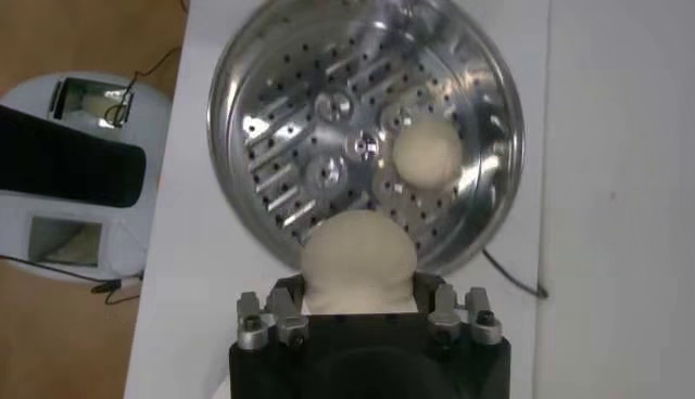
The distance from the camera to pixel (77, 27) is 1183 mm.
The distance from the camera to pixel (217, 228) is 510 mm.
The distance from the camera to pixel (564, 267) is 583 mm.
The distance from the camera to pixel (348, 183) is 394 mm.
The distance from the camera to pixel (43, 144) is 751 mm.
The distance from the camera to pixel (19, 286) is 1111 mm.
